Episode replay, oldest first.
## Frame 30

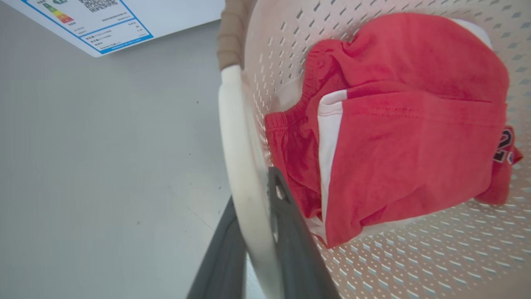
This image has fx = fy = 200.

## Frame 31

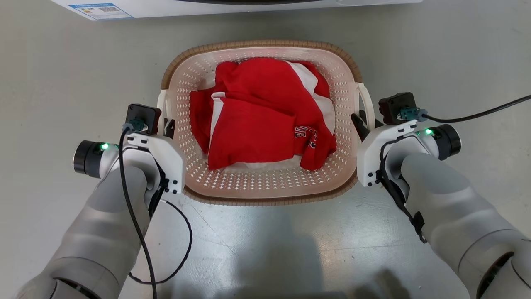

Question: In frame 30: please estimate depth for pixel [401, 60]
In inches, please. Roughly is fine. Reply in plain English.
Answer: The picture puts pixel [401, 60] at a depth of 6 in.

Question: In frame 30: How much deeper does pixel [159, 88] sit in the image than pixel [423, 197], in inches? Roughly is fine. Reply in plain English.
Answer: From the camera, pixel [159, 88] is more distant than pixel [423, 197] by 5 in.

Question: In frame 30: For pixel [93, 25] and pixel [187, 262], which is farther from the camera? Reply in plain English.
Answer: Comparing pixel [93, 25] with pixel [187, 262], the object at greater depth is pixel [187, 262].

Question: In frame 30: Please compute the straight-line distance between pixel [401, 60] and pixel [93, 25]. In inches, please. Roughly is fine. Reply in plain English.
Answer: The straight-line distance between pixel [401, 60] and pixel [93, 25] is 11 in.

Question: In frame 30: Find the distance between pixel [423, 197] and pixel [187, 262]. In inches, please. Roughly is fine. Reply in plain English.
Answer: The 3D distance between pixel [423, 197] and pixel [187, 262] comes to 11 in.

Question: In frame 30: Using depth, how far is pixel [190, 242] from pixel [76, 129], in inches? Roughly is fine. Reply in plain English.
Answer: The segment joining pixel [190, 242] and pixel [76, 129] has a length of 9 in.

